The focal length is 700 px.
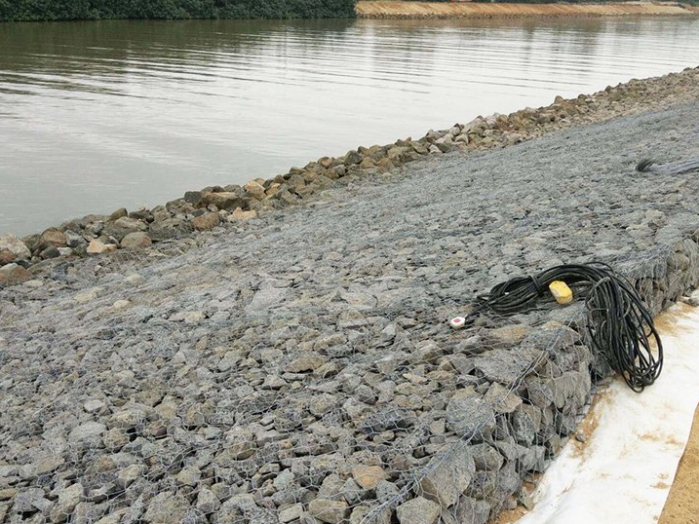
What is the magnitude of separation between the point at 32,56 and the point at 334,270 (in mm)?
27079

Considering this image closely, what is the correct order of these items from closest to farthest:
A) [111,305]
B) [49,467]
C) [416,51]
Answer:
[49,467]
[111,305]
[416,51]

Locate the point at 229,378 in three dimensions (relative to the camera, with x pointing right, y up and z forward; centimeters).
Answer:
(-70, -68, 411)

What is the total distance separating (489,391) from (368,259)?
2.96 m

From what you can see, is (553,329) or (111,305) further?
(111,305)

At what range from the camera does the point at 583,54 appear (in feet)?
130

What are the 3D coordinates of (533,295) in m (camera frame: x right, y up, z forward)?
(1.11, -0.20, 4.22)

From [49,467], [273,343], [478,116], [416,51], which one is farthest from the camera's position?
[416,51]

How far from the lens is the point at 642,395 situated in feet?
12.4

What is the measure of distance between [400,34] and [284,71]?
26.4m

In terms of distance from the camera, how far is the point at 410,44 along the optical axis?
43278 mm

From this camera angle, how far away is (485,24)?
69.5 meters

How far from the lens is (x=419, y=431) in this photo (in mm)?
3172

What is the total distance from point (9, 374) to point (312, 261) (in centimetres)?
277

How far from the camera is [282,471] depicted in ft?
10.1

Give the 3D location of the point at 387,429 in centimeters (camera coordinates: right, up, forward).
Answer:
(18, -78, 327)

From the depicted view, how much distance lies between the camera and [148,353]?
187 inches

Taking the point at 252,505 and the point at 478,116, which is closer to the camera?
the point at 252,505

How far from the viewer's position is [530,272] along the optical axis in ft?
16.1

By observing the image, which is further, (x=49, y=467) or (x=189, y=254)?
(x=189, y=254)

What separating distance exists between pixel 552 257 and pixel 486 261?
50 cm

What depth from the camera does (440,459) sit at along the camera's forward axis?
2901 millimetres

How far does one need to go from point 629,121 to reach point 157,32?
115ft
